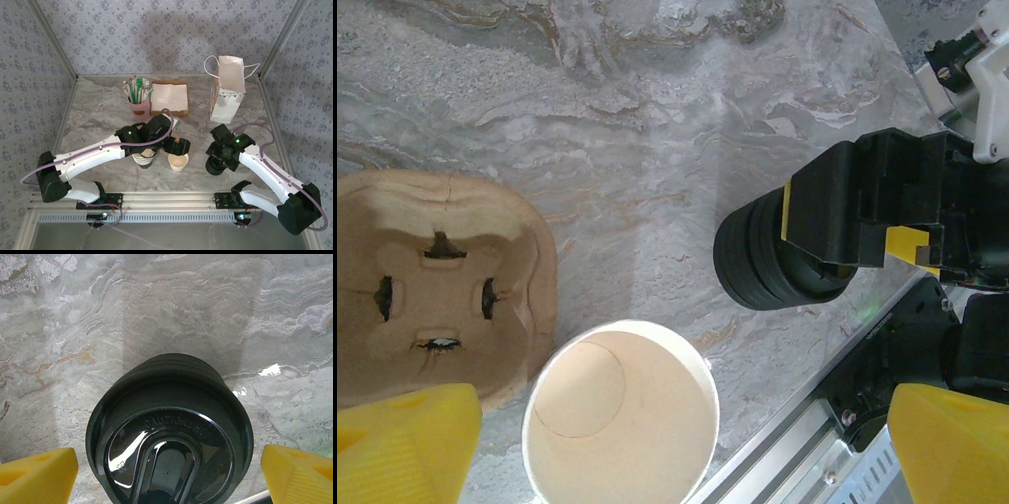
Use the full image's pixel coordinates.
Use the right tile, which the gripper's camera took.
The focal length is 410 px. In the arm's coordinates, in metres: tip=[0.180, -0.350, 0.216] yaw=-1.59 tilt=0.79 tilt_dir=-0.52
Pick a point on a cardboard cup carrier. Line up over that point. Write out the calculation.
Cardboard cup carrier: at (431, 283)
Spot straight below the gripper: (552, 367)
Offset right in the image ≈ -0.070 m
Offset up in the image ≈ 0.045 m
Image right, in the arm's axes = (cos(yaw), sin(yaw)) = (cos(-1.59), sin(-1.59)) = (-0.019, -1.000)
Image up, in the arm's axes = (-sin(yaw), cos(yaw)) = (1.000, -0.019)
Move = offset right * image right + offset up * image up = -0.070 * (-0.019, -1.000) + 0.045 * (1.000, -0.019) = (0.046, 0.069) m
Goal = tip + move = (0.180, -0.350) + (0.046, 0.069) = (0.226, -0.281) m
Distance to move = sqrt(0.046^2 + 0.069^2) = 0.083 m
Lined up already (within 0.02 m)? 0.083 >= 0.02, so no
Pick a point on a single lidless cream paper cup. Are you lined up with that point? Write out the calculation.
Single lidless cream paper cup: at (620, 420)
Spot straight below the gripper: (552, 367)
Offset right in the image ≈ 0.045 m
Offset up in the image ≈ -0.034 m
Image right, in the arm's axes = (cos(yaw), sin(yaw)) = (cos(-1.59), sin(-1.59)) = (-0.019, -1.000)
Image up, in the arm's axes = (-sin(yaw), cos(yaw)) = (1.000, -0.019)
Move = offset right * image right + offset up * image up = 0.045 * (-0.019, -1.000) + (-0.034) * (1.000, -0.019) = (-0.035, -0.044) m
Goal = tip + move = (0.180, -0.350) + (-0.035, -0.044) = (0.145, -0.394) m
Distance to move = sqrt((-0.035)^2 + (-0.044)^2) = 0.056 m
Lined up (within 0.02 m)? 0.056 >= 0.02, so no
